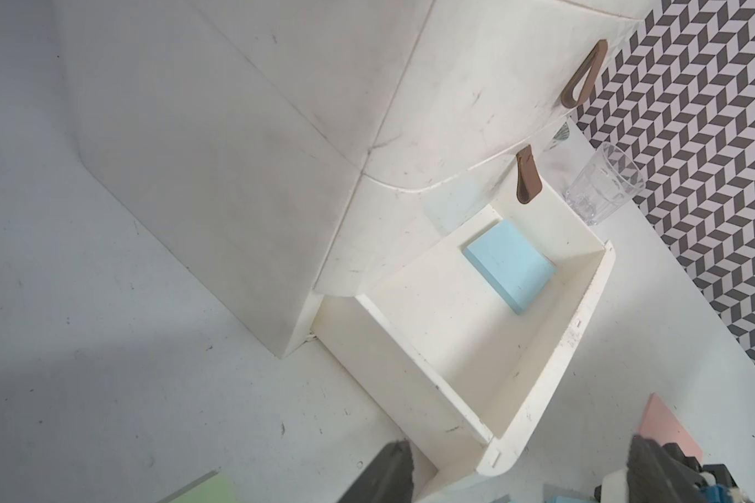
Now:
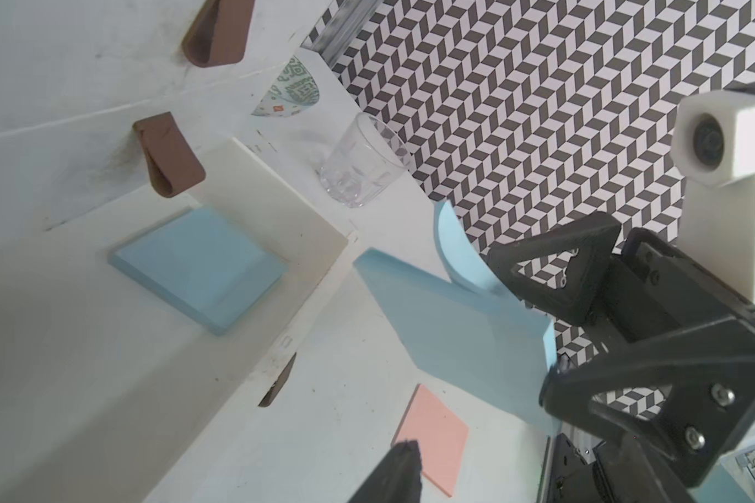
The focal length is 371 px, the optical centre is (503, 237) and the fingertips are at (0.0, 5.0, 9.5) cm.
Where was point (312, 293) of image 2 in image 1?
[587, 289]
